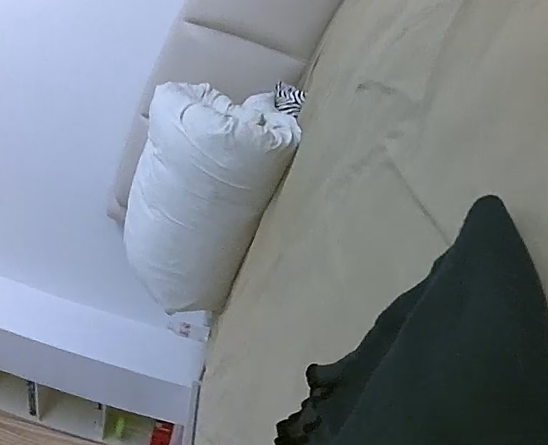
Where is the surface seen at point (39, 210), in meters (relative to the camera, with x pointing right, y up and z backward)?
(-1.185, 0.137, -1.986)

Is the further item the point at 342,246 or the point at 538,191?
the point at 342,246

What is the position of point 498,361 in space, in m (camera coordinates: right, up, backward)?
(0.090, -0.053, -0.151)

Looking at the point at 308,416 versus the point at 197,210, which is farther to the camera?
the point at 197,210

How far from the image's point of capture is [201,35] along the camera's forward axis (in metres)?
1.619

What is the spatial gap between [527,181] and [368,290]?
0.175m

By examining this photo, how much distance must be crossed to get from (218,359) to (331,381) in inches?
30.69

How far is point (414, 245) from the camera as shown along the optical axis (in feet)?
0.986

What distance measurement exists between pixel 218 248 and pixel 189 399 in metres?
1.086

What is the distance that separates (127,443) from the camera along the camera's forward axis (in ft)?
7.031

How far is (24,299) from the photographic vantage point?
2.033 metres

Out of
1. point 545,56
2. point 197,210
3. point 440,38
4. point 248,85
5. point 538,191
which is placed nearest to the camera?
point 538,191

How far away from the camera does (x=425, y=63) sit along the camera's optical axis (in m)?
0.431

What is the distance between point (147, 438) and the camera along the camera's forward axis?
2.168m

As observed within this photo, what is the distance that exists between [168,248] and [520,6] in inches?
42.51

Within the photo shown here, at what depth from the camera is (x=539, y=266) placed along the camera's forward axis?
0.551 feet

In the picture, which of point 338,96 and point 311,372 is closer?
point 311,372

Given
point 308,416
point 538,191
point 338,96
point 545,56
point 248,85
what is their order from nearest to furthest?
point 538,191, point 545,56, point 308,416, point 338,96, point 248,85

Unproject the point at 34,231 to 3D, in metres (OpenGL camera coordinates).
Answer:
(-1.247, 0.038, -2.025)

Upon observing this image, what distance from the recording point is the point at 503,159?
0.757ft

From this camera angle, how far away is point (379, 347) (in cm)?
26.2

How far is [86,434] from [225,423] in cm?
186.2

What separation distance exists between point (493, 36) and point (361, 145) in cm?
25.5
